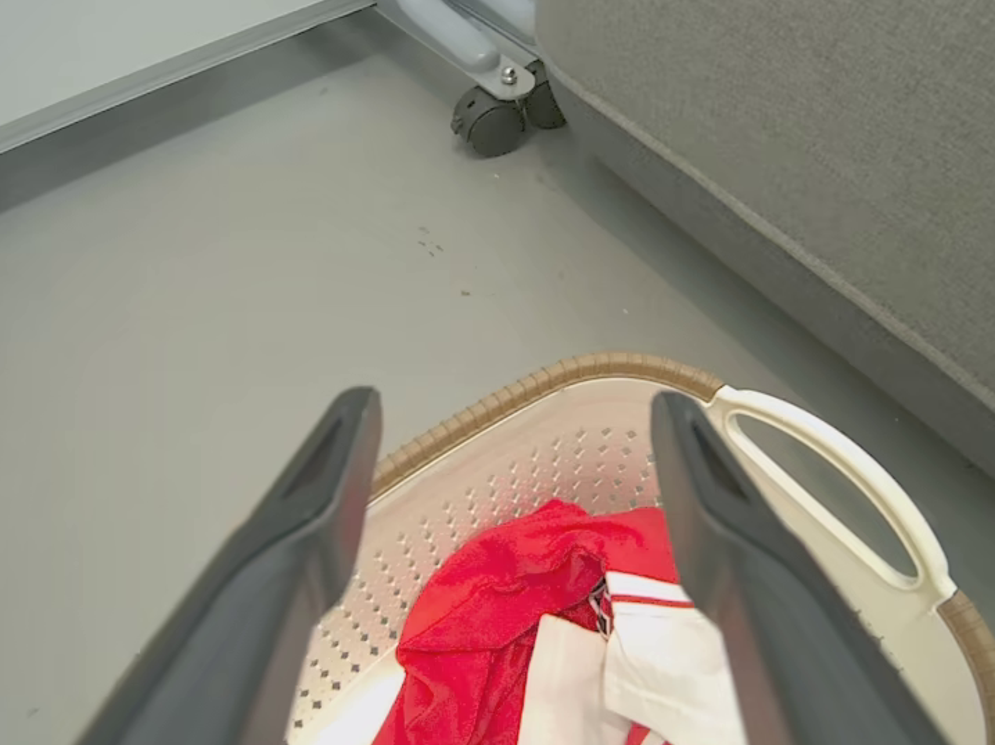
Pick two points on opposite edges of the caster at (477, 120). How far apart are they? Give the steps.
Real size ≈ 6.4 cm
Edges: (453, 110), (520, 139)
Apparent size = √((520 - 453)² + (139 - 110)²) = 73 px
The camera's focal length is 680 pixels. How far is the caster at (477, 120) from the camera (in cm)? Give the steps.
Depth = focal length × real size / apparent size = 680 × 6.4 / 73 = 59.6 cm
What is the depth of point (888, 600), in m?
0.27
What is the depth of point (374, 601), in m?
0.33
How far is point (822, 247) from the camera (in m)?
0.38
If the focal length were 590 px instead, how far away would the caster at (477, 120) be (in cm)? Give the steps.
Depth = focal length × real size / apparent size = 590 × 6.4 / 73 = 51.7 cm
